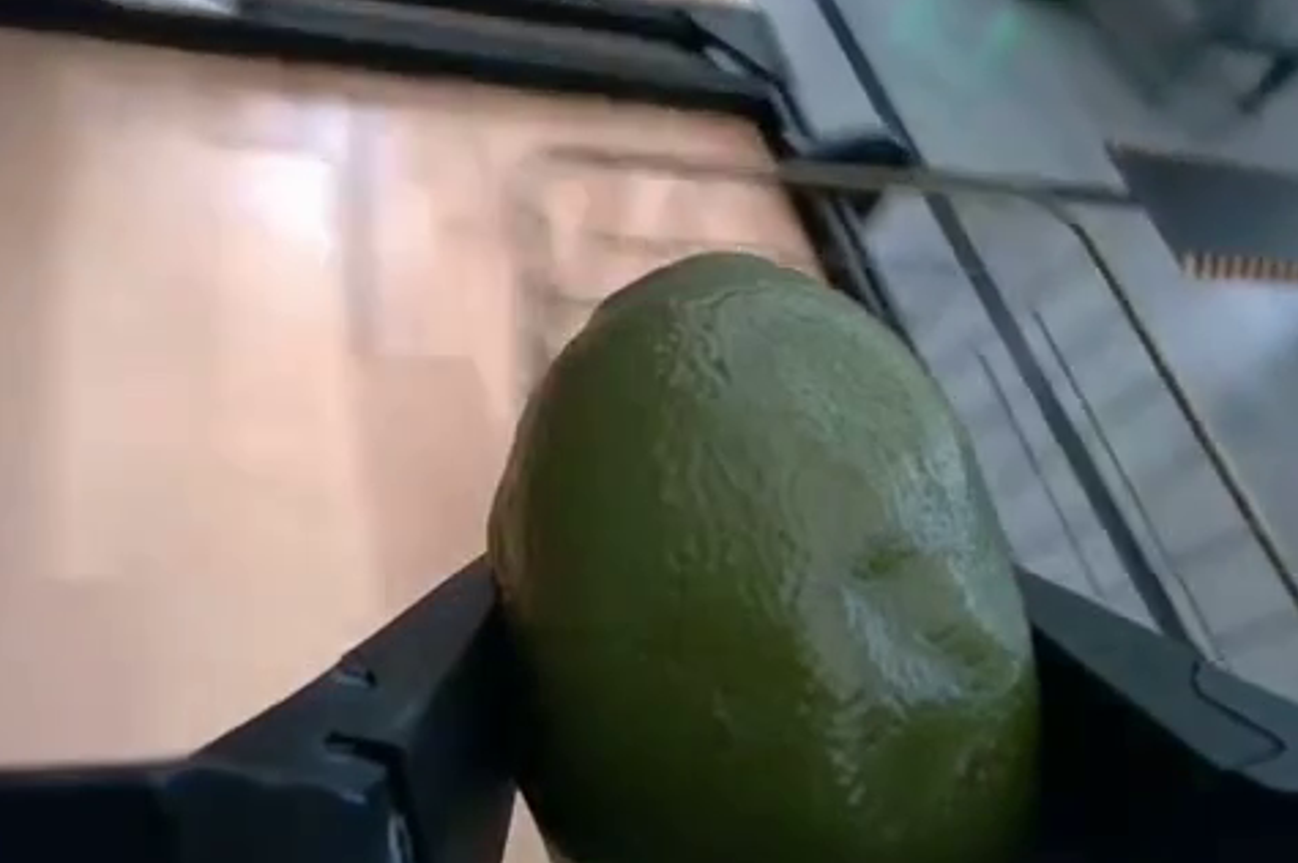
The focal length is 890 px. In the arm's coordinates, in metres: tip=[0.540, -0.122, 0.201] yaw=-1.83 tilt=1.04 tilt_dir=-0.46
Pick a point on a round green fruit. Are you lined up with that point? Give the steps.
Round green fruit: pixel (771, 604)
Where the gripper would land if lowered straight down: (727, 603)
Offset right in the picture ≈ -0.011 m, after correcting for the viewing angle (in raw pixels, the point is right of the landing spot)
Offset up in the picture ≈ -0.017 m
Picture right, in the arm's axes = (cos(yaw), sin(yaw)) = (cos(-1.83), sin(-1.83)) = (-0.256, -0.967)
Picture up, in the arm's axes = (-sin(yaw), cos(yaw)) = (0.967, -0.256)
Move = offset right * picture right + offset up * picture up = -0.011 * (-0.256, -0.967) + (-0.017) * (0.967, -0.256) = (-0.014, 0.015) m
New position = tip + move = (0.540, -0.122) + (-0.014, 0.015) = (0.526, -0.107) m
Length of the move = sqrt((-0.014)^2 + 0.015^2) = 0.021 m
Lined up (within 0.02 m)? 0.021 >= 0.02, so no
